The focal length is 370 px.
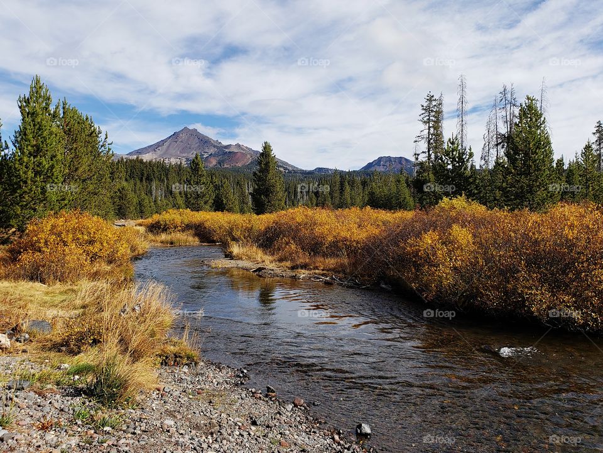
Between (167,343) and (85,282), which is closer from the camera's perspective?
(167,343)

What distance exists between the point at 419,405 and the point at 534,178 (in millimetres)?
30971

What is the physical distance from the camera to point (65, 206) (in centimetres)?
2270

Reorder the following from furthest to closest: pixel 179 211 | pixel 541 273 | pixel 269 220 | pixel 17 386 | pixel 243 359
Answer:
pixel 179 211 → pixel 269 220 → pixel 541 273 → pixel 243 359 → pixel 17 386

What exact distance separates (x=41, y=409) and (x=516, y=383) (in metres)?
8.74

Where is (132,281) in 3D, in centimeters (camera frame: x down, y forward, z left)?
(269, 1831, 827)

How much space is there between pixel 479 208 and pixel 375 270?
8.00 meters

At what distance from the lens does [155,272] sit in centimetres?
2305

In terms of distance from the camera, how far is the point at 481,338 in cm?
1099

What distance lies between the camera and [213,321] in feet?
42.1

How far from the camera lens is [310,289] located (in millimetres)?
18578

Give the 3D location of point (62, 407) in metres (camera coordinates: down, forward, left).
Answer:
(2.58, 5.34, 3.42)

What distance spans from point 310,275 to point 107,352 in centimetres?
1578

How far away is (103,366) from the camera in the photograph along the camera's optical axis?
6094mm

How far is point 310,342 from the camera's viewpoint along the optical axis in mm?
10781

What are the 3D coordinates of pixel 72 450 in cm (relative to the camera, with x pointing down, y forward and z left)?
(262, 439, 269)

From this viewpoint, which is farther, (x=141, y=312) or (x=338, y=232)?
(x=338, y=232)

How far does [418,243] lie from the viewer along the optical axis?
16.4 meters

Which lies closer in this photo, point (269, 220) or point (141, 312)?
point (141, 312)

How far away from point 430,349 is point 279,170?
5460cm

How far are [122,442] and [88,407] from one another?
1080 millimetres

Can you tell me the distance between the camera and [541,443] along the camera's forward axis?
19.7 feet

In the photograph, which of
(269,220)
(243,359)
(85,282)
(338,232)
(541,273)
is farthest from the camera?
(269,220)
